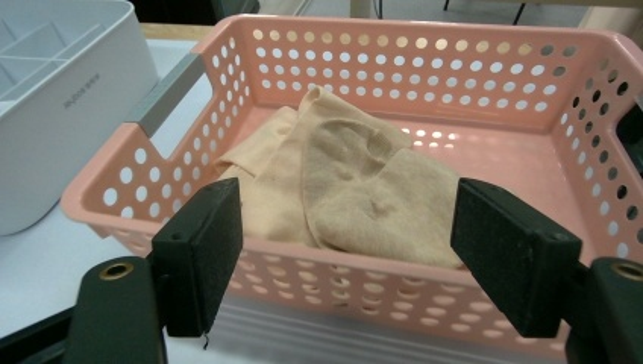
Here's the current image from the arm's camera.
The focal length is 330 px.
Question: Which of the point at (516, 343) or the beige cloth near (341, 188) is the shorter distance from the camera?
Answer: the point at (516, 343)

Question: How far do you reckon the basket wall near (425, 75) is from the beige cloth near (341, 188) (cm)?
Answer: about 12.5 cm

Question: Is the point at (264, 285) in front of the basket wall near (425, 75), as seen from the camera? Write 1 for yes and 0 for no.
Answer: 1

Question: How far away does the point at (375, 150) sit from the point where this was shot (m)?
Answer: about 0.248 m

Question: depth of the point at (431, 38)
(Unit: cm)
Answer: about 25.3 cm

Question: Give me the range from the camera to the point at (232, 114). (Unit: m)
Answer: about 0.284 m

